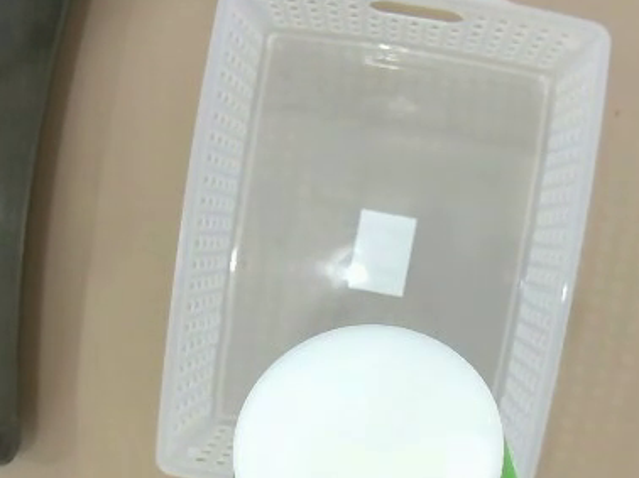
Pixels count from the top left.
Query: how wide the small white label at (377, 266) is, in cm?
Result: roughly 3.5 cm
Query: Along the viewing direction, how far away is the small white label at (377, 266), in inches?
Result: About 15.3 in from the camera.
